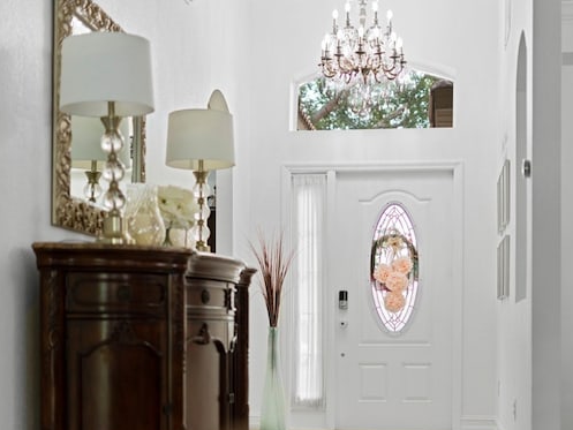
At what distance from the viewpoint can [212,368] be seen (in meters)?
3.80

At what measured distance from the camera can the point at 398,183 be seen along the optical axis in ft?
24.9

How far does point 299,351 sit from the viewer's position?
7.51 m

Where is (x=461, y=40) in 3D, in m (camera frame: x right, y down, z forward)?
(1.40, -1.39, 7.52)

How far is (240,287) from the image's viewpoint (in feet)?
14.5

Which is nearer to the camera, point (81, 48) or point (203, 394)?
point (81, 48)

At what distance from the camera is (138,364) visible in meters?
3.04

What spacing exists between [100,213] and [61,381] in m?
0.96

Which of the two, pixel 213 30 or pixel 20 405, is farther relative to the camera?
pixel 213 30

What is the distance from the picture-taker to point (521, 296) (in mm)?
5142

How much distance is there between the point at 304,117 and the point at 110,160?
4.74 meters

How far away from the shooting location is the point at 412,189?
7560mm

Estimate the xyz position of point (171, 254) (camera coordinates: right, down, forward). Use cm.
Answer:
(-38, 13, 309)

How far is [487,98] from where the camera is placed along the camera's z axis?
7429 mm

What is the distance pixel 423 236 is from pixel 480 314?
0.75 m

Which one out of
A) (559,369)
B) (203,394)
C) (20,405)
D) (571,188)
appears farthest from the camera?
(571,188)

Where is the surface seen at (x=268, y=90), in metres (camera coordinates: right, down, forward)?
(-0.15, -1.02, 7.69)

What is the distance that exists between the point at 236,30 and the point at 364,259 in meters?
2.08

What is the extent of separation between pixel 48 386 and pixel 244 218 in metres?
4.62

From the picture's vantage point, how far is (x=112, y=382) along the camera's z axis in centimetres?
300

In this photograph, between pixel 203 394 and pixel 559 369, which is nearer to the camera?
pixel 203 394

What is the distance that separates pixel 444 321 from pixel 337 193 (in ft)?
4.38

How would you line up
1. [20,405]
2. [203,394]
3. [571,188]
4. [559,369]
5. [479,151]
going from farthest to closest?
[479,151], [571,188], [559,369], [203,394], [20,405]
